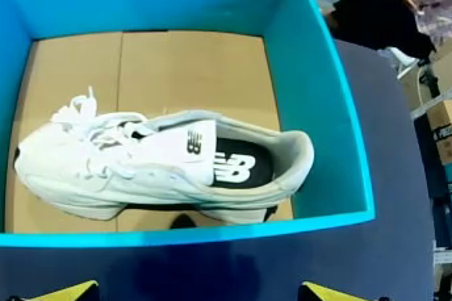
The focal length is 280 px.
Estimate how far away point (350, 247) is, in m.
0.339
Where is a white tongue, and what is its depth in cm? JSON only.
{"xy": [184, 146], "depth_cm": 21.0}
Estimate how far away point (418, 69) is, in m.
1.626
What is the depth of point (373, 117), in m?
0.397
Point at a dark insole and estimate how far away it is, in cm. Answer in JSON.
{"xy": [242, 162], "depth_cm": 28.3}
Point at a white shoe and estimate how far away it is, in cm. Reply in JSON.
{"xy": [91, 164], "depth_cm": 21.3}
